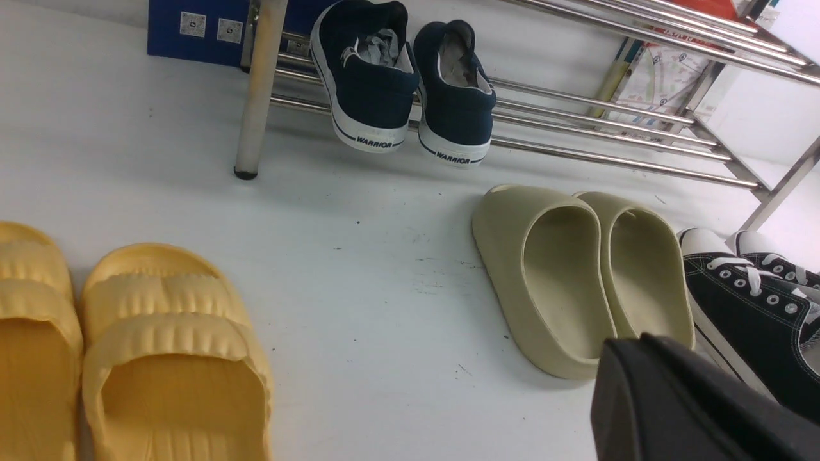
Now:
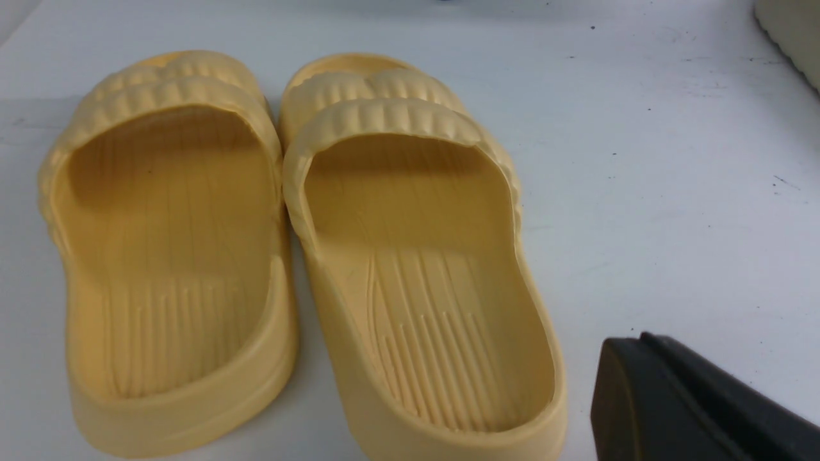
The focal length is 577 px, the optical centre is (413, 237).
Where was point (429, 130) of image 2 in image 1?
[207, 350]
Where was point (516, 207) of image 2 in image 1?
[269, 402]
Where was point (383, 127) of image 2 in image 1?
[171, 347]
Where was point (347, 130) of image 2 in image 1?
[143, 350]
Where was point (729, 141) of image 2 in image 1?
[434, 333]
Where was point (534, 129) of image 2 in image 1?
[299, 315]
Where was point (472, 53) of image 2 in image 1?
[261, 237]
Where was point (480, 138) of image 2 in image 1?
[246, 353]
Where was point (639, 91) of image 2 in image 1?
[381, 285]
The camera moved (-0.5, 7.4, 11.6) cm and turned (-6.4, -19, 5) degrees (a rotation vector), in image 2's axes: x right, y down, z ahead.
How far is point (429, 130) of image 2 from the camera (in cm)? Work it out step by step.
Match in image 1: (207, 350)
Lens distortion: small
Corrected for the turn = (207, 350) rotated by (6.4, 19, -5) degrees = (415, 288)
Disparity in y = 288 − 130 = 158 px
Pixels from centre = 288 − 237 = 51 px
Depth = (focal length × move down − pixels from centre × move ahead) / disparity = (577 × 7.4 − 51 × 11.6) / 158 = (4269.8 − 591.6) / 158 = 3678.2 / 158 = 23.3 cm
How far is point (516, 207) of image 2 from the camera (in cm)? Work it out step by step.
Match in image 1: (269, 402)
Lens distortion: small
Corrected for the turn = (269, 402) rotated by (6.4, 19, -5) degrees = (476, 334)
Disparity in y = 334 − 207 = 127 px
Pixels from centre = 334 − 237 = 97 px
Depth = (focal length × move down − pixels from centre × move ahead) / disparity = (577 × 7.4 − 97 × 11.6) / 127 = (4269.8 − 1125.2) / 127 = 3144.6 / 127 = 24.8 cm
